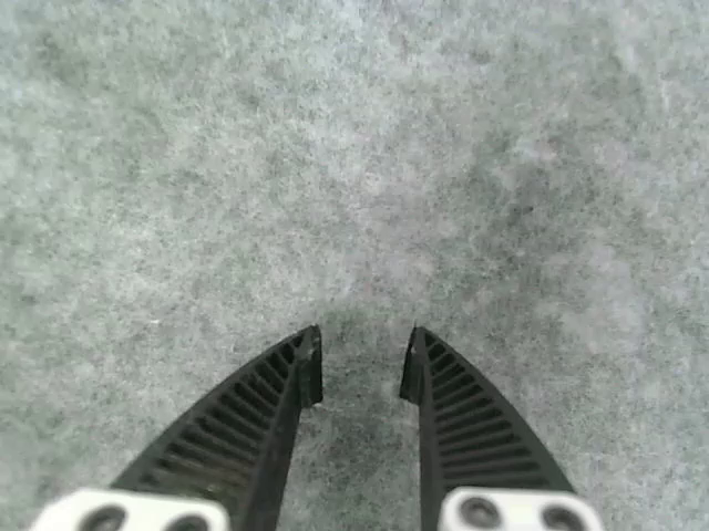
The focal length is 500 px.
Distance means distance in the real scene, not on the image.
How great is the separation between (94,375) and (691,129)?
189 millimetres

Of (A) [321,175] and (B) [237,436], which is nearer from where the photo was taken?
(B) [237,436]

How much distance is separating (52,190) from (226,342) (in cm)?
5.8

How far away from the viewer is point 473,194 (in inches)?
5.72

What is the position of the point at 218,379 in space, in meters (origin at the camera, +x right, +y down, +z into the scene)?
(-0.038, 0.030, 0.130)

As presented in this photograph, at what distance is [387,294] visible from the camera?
0.455 feet

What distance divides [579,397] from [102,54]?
163 mm

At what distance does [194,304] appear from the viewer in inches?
5.14

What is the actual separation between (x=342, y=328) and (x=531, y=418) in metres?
0.061

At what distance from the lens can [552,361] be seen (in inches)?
5.77

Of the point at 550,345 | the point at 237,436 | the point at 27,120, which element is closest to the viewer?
the point at 237,436

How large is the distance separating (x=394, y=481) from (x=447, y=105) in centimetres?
10.7

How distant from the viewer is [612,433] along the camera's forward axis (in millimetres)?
149

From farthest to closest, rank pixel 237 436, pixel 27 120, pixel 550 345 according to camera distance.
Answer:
pixel 550 345 > pixel 27 120 > pixel 237 436

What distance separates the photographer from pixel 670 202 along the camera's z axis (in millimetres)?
157

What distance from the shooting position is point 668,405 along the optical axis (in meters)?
0.153

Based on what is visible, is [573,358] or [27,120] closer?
[27,120]

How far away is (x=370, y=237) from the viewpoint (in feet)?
0.457

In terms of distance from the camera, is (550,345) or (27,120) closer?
(27,120)

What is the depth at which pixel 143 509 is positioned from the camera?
6.6cm

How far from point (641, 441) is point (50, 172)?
18.1 centimetres

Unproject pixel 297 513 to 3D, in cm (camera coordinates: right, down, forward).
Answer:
(-1.8, 6.4, 13.0)

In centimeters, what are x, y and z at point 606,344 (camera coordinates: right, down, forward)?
(7.2, 2.4, 15.0)
